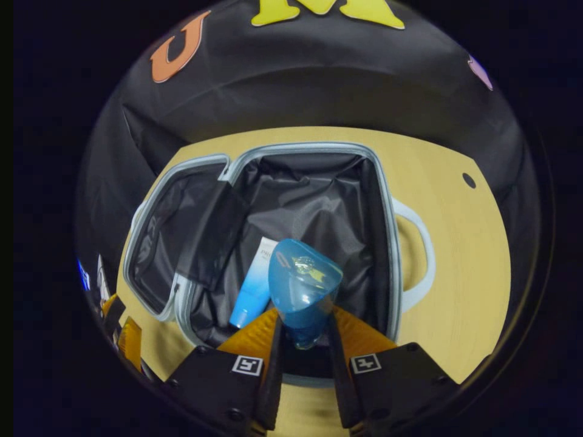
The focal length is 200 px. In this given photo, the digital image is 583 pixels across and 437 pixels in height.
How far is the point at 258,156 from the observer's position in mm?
304

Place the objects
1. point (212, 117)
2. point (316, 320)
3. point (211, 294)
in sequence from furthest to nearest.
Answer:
point (212, 117), point (211, 294), point (316, 320)

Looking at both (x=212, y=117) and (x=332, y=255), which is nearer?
(x=332, y=255)

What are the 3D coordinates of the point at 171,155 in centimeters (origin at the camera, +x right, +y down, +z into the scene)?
(-56.9, -33.7, 72.5)

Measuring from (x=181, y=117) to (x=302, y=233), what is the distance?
663 mm

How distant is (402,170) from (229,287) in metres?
0.38

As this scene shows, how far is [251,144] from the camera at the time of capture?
1.540ft

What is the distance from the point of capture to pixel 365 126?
1.375 feet

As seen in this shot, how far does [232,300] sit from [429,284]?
24.3cm

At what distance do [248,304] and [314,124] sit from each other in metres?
0.49

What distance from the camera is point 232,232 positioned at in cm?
26.0

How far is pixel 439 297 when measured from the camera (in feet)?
0.59

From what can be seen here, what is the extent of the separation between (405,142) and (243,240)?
16.83 inches

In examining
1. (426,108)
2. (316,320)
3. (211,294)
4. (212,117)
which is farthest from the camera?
(212,117)

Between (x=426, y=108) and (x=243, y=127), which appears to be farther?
(x=243, y=127)

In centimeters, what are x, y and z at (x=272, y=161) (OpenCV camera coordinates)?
(-3.3, -10.7, 30.5)

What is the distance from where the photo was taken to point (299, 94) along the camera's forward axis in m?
0.38

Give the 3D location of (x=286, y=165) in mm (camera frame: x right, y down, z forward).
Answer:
(-9, -98, 302)

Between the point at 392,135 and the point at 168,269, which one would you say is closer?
the point at 168,269

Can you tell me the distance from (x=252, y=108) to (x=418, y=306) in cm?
62.5

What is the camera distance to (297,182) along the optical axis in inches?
12.38

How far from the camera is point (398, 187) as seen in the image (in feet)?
0.97

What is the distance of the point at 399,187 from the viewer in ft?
0.97
